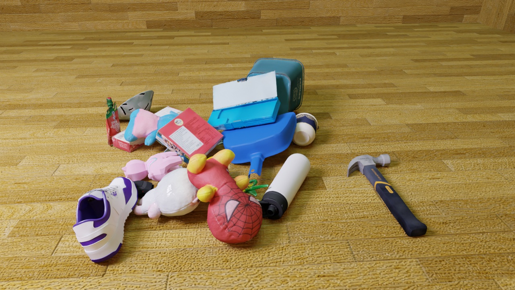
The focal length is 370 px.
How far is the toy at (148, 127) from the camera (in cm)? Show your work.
Edges: (130, 115), (178, 115)
Real size ≈ 15.3 cm
Size in the image = 178 - 130 = 48 px
Distance from the camera = focal length × real size / size in the image = 370 × 15.3 / 48 = 117.9 cm
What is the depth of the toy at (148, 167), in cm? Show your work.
Edges: (124, 175), (182, 161)
Real size ≈ 15.8 cm
Size in the image = √((182 - 124)² + (175 - 161)²) = 60 px
Distance from the camera = focal length × real size / size in the image = 370 × 15.8 / 60 = 97.4 cm
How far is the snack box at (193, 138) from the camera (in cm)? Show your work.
Edges: (169, 121), (209, 153)
Real size ≈ 15.1 cm
Size in the image = √((209 - 169)² + (153 - 121)²) = 51 px
Distance from the camera = focal length × real size / size in the image = 370 × 15.1 / 51 = 109.5 cm
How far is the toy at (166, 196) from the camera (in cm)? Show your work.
Edges: (136, 214), (192, 184)
Real size ≈ 15.1 cm
Size in the image = √((192 - 136)² + (214 - 184)²) = 64 px
Distance from the camera = focal length × real size / size in the image = 370 × 15.1 / 64 = 87.3 cm
